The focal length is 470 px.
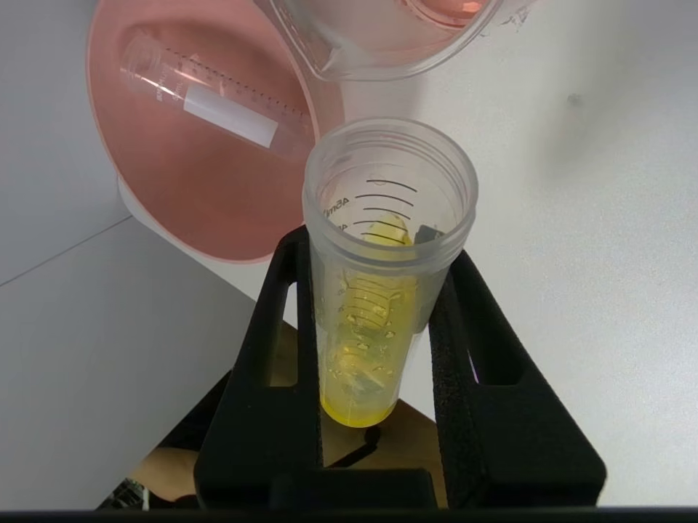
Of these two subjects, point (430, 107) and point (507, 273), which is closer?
point (430, 107)

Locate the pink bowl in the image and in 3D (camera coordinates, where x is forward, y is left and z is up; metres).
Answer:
[181, 195], at (0.289, 0.105, 0.041)

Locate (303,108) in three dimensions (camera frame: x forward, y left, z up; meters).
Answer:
(0.263, 0.026, 0.087)

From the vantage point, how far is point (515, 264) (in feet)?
0.890

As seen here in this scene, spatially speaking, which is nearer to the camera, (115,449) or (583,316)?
(583,316)

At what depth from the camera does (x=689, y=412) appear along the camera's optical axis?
0.267 m

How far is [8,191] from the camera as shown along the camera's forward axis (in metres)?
0.311

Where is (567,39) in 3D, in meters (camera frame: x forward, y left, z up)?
(0.206, -0.095, 0.097)

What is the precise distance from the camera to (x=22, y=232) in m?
0.337

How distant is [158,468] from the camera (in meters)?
0.782

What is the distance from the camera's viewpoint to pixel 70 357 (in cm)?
44.7

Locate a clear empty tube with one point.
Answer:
(217, 109)

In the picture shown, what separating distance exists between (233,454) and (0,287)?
1.212 feet

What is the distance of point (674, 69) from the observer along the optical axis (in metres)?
0.195

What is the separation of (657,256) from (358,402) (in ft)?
0.597

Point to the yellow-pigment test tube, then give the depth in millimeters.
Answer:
(377, 305), 101 millimeters

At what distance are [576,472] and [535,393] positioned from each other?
1.4 centimetres

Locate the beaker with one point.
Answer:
[377, 43]

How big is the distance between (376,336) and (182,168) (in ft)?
0.749

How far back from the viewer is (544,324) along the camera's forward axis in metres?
0.282
